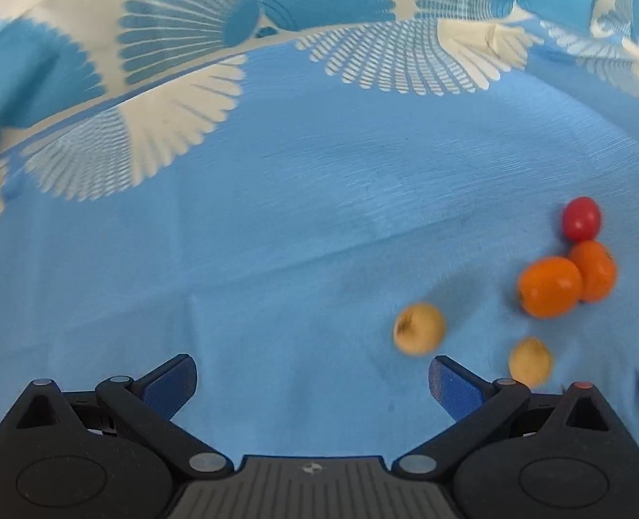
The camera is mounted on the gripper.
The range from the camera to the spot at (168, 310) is 8 inches.
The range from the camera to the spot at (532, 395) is 3 inches.
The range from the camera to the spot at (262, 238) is 9 inches.
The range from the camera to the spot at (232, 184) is 9 inches.
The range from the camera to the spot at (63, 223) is 10 inches.
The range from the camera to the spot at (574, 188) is 8 inches.
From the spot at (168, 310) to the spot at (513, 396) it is 8 inches.
